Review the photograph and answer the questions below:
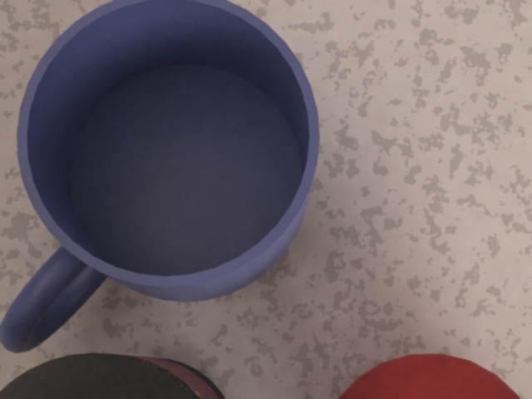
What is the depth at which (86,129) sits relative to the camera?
0.40 m

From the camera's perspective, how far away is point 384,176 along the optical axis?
0.40 m

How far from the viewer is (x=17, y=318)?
0.33 meters

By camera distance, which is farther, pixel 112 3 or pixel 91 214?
pixel 91 214

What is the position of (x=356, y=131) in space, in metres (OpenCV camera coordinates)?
(0.033, -0.024, 0.406)

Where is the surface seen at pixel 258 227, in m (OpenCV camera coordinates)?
(-0.002, 0.010, 0.397)

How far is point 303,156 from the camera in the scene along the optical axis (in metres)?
0.37

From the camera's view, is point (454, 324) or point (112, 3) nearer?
point (112, 3)

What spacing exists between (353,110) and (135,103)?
0.08m

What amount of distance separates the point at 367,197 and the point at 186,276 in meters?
0.10

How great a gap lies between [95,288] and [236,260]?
0.07 meters

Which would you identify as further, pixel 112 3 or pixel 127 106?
pixel 127 106

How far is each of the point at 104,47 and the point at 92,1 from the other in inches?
2.43

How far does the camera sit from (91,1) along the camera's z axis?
0.41 m

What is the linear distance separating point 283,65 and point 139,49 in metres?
0.06

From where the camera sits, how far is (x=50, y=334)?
1.205 ft

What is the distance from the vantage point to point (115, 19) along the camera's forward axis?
34.1cm

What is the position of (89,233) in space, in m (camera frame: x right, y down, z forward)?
(-0.062, 0.012, 0.397)

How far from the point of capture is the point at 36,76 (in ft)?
1.08

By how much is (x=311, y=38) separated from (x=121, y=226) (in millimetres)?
97

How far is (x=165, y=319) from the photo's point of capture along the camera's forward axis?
397 mm
